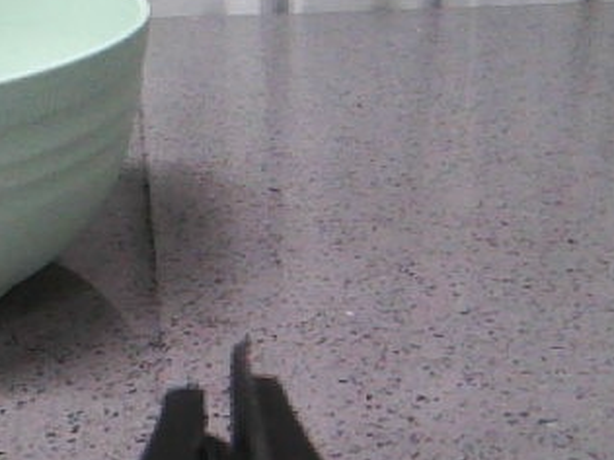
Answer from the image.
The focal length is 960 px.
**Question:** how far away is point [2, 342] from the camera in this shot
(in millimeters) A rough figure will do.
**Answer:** 311 millimeters

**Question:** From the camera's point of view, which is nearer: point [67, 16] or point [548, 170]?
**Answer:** Point [67, 16]

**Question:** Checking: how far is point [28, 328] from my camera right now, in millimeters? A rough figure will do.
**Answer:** 318 millimeters

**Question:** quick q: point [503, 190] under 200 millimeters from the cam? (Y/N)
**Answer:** N

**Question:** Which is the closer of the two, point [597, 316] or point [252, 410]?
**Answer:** Point [252, 410]

